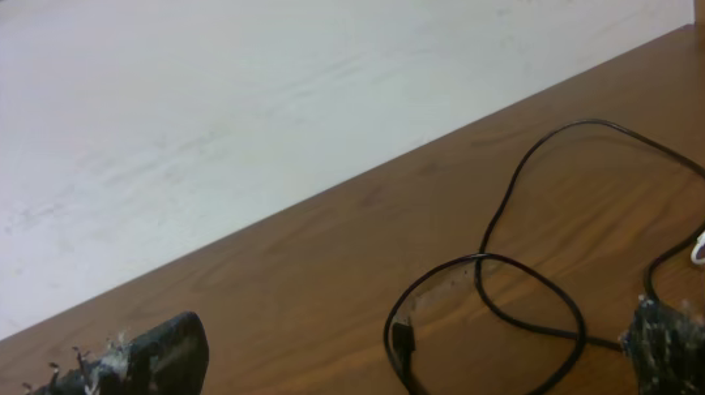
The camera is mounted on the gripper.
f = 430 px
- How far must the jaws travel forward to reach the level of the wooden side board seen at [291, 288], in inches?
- About 11.6 inches.
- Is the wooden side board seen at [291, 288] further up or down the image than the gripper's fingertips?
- Up.
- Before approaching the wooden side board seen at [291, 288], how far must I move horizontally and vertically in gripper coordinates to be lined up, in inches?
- 4.8 inches left, 8.0 inches down.
